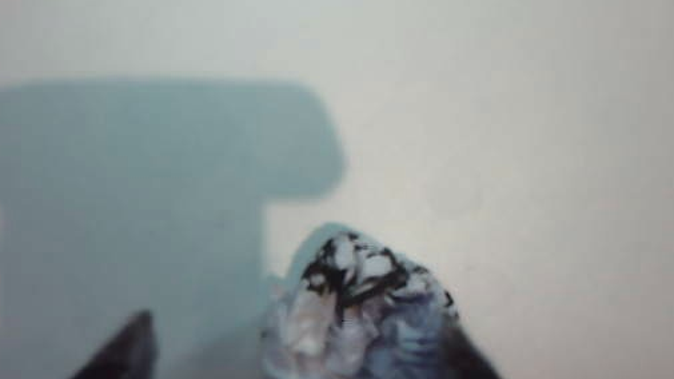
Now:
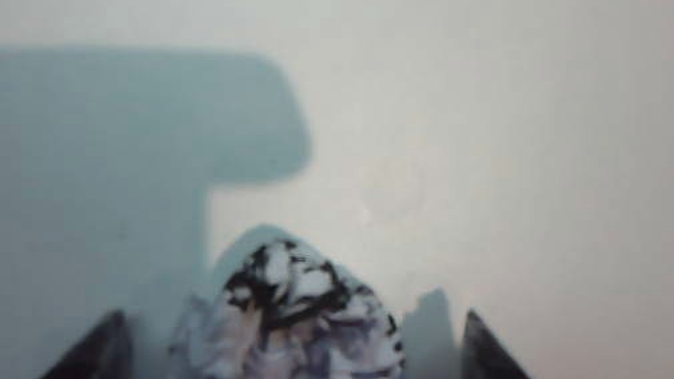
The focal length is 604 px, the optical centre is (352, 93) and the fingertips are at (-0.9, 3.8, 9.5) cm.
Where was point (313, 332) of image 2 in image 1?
[381, 309]
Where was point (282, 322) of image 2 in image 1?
[353, 300]
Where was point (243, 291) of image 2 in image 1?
[318, 278]
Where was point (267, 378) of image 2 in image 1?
[346, 350]
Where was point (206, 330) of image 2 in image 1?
[291, 314]
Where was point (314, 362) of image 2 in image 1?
[384, 334]
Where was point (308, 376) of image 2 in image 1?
[381, 347]
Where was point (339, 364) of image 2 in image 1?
[405, 333]
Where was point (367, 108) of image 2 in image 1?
[424, 123]
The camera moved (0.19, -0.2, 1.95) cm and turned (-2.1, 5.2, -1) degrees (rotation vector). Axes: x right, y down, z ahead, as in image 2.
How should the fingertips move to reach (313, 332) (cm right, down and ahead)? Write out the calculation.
Same point in image 1: (381, 309)
Lens distortion: small
With the camera's turn undone = (381, 309) rotated by (2.1, -5.2, 1) degrees = (323, 284)
Parallax in y = 284 - 332 = -48 px
Pixels from centre = 284 - 93 = 191 px
Depth = (focal length * move down - pixels from centre * move ahead) / parallax = (604 * (-0.2) - 191 * 1.95) / (-48) = (-120.8 - 372.45) / (-48) = -493.25 / (-48) = 10.3 cm
Right of the camera = (x - centre x) * depth / focal length = (313 - 352) * 10.3 / 604 = -0.7 cm
Down from the camera = (y - centre y) * depth / focal length = (332 - 93) * 10.3 / 604 = 4.1 cm
From the fingertips = (right, down, depth) - fingertips = (-0.7, 4.1, 10.3) - (-0.9, 3.8, 9.5) = (0.2, 0.3, 0.8) cm
Between the fingers? maybe
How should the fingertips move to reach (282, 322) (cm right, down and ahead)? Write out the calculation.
Same point in image 1: (353, 300)
Lens distortion: small
With the camera's turn undone = (353, 300) rotated by (2.1, -5.2, 1) degrees = (295, 276)
Parallax in y = 276 - 322 = -46 px
Pixels from centre = 276 - 93 = 183 px
Depth = (focal length * move down - pixels from centre * move ahead) / parallax = (604 * (-0.2) - 183 * 1.95) / (-46) = (-120.8 - 356.85) / (-46) = -477.65 / (-46) = 10.4 cm
Right of the camera = (x - centre x) * depth / focal length = (282 - 352) * 10.4 / 604 = -1.2 cm
Down from the camera = (y - centre y) * depth / focal length = (322 - 93) * 10.4 / 604 = 3.9 cm
From the fingertips = (right, down, depth) - fingertips = (-1.2, 3.9, 10.4) - (-0.9, 3.8, 9.5) = (-0.3, 0.1, 0.9) cm
Between the fingers? maybe
